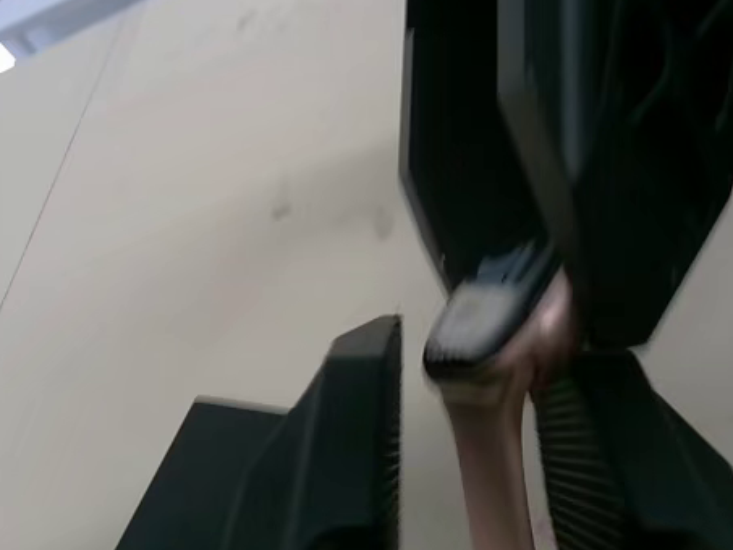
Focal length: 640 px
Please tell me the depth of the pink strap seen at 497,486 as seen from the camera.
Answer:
8.2cm, roughly.
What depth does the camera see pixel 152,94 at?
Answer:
I'd estimate 42.7cm.
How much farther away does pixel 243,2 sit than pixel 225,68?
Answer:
Roughly 7.0cm farther from the camera.
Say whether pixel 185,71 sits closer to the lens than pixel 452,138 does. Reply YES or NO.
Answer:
NO.
